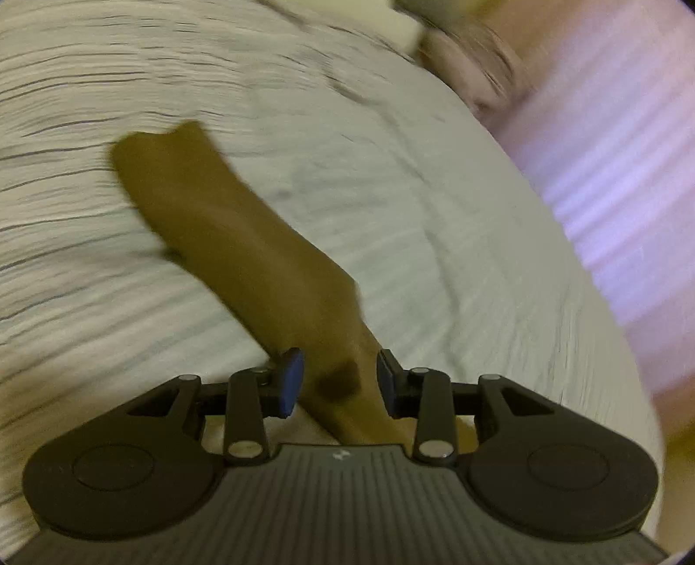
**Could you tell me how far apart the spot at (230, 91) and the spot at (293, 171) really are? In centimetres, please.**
approx. 9.1 cm

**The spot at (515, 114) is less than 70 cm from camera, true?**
no

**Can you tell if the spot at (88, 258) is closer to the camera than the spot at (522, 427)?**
no

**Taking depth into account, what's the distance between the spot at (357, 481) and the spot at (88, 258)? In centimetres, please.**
approx. 15.9 cm

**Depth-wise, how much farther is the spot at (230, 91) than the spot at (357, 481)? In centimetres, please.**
approx. 17.4 cm

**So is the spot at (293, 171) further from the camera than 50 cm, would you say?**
no

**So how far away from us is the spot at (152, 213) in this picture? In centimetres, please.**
approx. 15.7 cm

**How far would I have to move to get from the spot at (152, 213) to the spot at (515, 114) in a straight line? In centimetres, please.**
approx. 167.9 cm

